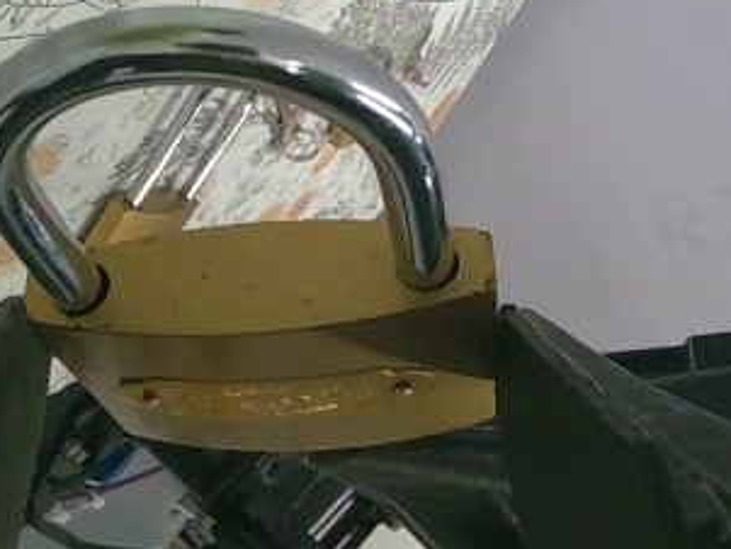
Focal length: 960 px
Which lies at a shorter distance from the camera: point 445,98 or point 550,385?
point 550,385

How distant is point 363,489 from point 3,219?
~11.0 cm

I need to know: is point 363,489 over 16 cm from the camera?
yes

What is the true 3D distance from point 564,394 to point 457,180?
~65.1 cm

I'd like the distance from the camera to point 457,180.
~75.9 cm

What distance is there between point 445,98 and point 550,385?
~57.0 cm

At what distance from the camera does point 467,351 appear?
~13.8 cm

